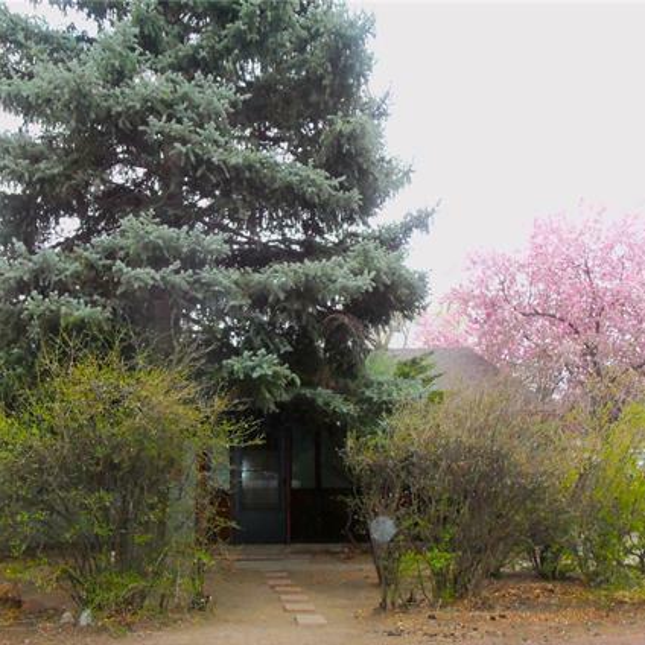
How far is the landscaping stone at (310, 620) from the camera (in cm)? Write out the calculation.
Opposite edges: (294, 619), (325, 619)
Physical size ≈ 31.4 cm
Size in the image = 325 - 294 = 31 px
Focal length ≈ 730 px
Distance from the camera = focal length · physical size / size in the image = 730 · 31.4 / 31 = 739.4 cm
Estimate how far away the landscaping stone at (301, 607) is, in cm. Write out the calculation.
Opposite edges: (284, 607), (315, 608)
Physical size ≈ 33.9 cm
Size in the image = √((315 - 284)² + (608 - 607)²) = 31 px
Distance from the camera = focal length · physical size / size in the image = 730 · 33.9 / 31 = 798.3 cm
